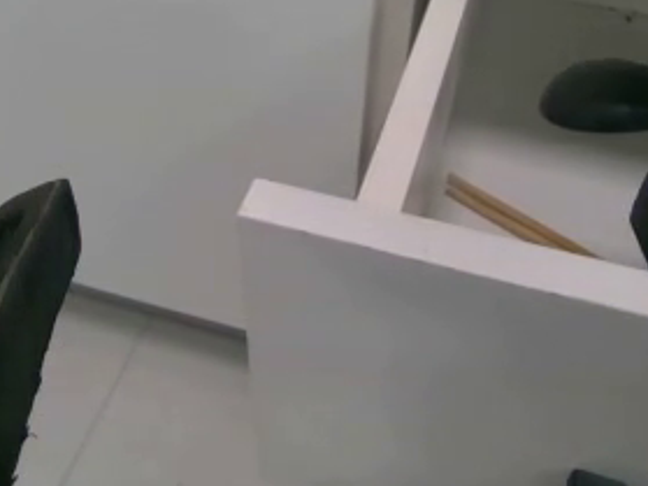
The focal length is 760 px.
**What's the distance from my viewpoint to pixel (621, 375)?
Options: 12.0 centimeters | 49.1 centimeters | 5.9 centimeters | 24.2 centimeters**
24.2 centimeters

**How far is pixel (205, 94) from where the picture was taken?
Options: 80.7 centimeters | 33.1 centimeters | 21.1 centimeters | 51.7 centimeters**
51.7 centimeters

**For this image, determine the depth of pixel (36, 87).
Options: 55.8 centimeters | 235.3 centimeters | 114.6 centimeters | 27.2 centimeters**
55.8 centimeters

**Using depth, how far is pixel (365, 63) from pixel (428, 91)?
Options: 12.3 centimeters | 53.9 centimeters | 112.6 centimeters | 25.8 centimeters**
12.3 centimeters

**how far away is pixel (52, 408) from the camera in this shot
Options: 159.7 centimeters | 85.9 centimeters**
85.9 centimeters

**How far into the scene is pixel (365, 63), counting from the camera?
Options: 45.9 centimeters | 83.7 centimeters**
45.9 centimeters

